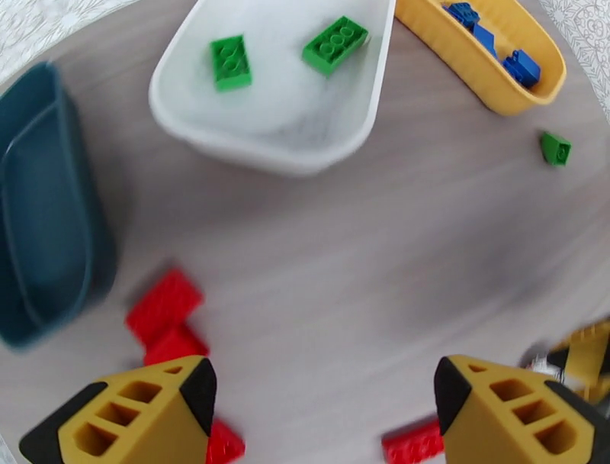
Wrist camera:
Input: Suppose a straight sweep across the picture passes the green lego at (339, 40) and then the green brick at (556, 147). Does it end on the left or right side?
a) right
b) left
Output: a) right
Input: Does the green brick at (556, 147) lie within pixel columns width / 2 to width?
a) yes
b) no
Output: a) yes
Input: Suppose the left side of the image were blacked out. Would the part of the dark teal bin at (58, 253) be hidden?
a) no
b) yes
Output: b) yes
